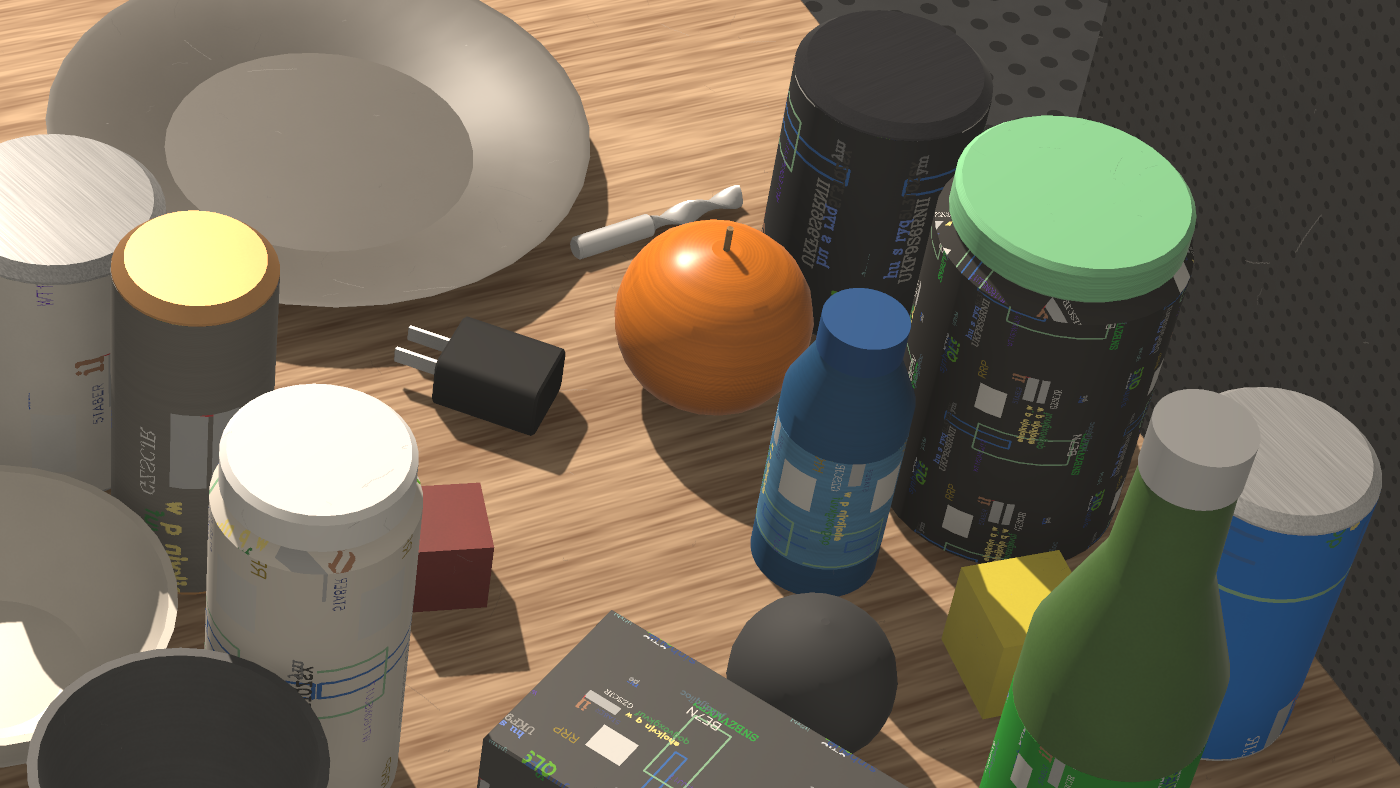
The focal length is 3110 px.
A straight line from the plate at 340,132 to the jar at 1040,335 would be 0.338m long.
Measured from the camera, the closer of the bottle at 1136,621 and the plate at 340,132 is the bottle.
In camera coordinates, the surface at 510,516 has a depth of 1.104m.
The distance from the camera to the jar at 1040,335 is 1.032m.
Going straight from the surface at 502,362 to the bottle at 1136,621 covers 0.329m.
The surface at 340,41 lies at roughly 1.274m from the camera.
